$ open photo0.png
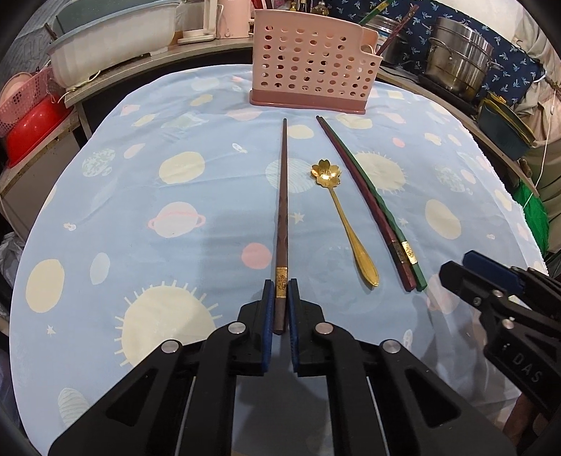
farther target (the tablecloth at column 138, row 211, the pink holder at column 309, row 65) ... the pink holder
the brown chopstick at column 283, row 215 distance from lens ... 16.0 cm
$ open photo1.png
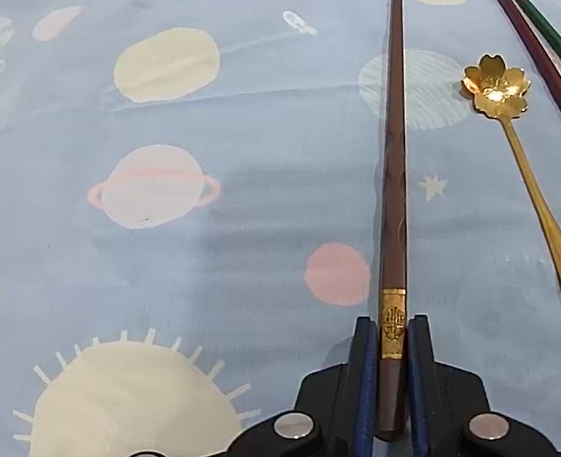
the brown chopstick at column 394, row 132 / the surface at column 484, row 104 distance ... 3.9 cm
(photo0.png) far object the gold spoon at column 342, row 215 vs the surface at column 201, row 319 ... the gold spoon at column 342, row 215
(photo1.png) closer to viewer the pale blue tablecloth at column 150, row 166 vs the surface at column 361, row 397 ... the surface at column 361, row 397
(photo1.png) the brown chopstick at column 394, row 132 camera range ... 16.5 cm
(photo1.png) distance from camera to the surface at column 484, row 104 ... 16.8 cm
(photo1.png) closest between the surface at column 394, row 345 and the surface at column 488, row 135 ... the surface at column 394, row 345
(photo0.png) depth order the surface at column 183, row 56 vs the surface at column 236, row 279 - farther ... the surface at column 183, row 56
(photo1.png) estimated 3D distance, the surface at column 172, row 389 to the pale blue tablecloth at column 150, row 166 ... 7.6 cm
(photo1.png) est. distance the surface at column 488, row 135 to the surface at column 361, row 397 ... 11.5 cm
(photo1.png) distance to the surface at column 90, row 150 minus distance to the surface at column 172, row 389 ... 4.7 cm
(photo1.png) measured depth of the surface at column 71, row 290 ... 14.0 cm
